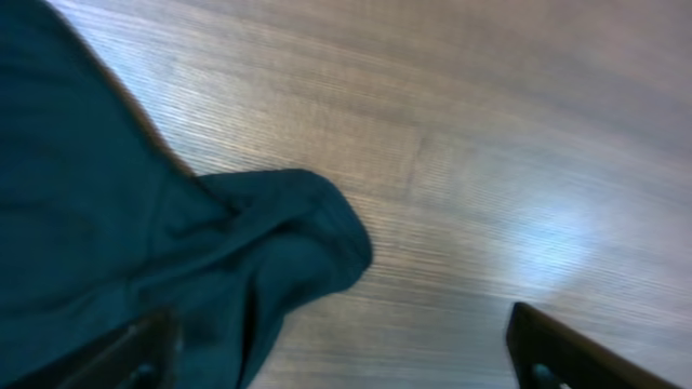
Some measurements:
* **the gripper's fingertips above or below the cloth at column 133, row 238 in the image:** below
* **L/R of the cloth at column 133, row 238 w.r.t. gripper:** left
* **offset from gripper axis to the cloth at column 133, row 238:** 12.1 centimetres to the left and 3.7 centimetres down
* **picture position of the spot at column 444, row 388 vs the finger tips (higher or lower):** lower
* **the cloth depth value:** 19.8 centimetres
